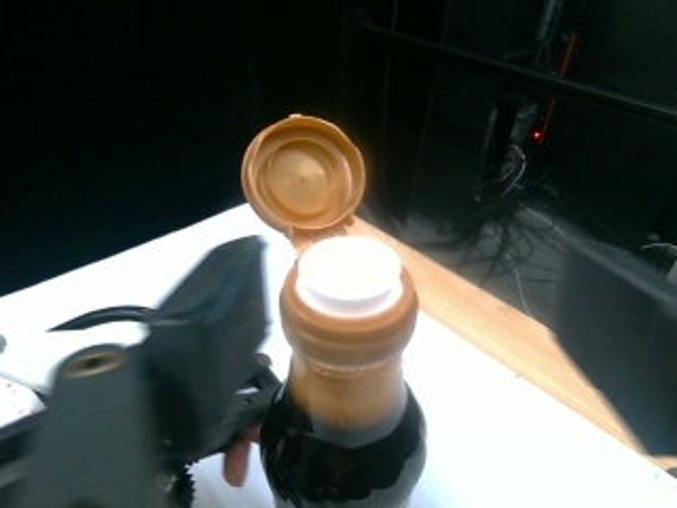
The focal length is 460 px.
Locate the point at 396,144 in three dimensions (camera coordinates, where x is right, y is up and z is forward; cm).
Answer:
(18.3, 33.8, 140.7)

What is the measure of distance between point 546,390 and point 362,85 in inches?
44.84

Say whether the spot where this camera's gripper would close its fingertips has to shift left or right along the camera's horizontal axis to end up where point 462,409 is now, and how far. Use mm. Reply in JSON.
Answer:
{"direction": "right", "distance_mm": 84}

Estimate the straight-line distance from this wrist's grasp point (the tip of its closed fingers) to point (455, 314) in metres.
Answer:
0.382

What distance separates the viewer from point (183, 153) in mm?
1094

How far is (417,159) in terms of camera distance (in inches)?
54.69

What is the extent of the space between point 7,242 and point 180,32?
1.741 ft

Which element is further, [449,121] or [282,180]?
[449,121]

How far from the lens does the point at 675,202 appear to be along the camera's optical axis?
4.482ft

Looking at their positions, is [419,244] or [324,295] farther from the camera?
[419,244]

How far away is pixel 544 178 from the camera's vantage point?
1.896m

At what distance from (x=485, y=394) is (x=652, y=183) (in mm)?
1429

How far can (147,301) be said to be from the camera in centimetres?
45.5

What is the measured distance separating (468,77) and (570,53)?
628 mm

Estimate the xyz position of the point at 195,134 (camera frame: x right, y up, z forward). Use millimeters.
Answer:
(-335, 283, 1101)

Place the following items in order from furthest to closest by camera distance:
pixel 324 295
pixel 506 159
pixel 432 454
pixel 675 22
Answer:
pixel 506 159, pixel 675 22, pixel 432 454, pixel 324 295

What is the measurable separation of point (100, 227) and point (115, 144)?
0.600 feet

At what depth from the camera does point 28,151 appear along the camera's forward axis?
84.8 cm

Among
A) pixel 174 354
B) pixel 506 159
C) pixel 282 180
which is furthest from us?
pixel 506 159

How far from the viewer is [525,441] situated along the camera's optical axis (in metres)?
0.341

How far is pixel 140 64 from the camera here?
3.056ft

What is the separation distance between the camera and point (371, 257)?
13.2 cm

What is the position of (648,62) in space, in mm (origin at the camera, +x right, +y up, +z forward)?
(1057, 654, 1474)

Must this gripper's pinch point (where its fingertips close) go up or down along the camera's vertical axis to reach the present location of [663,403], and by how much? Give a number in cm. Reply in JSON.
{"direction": "down", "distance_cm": 1.9}

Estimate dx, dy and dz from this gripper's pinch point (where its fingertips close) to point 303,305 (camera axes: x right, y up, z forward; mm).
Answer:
(-26, -10, 15)

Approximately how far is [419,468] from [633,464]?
10.07 inches

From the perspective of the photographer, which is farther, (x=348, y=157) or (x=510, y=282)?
(x=510, y=282)
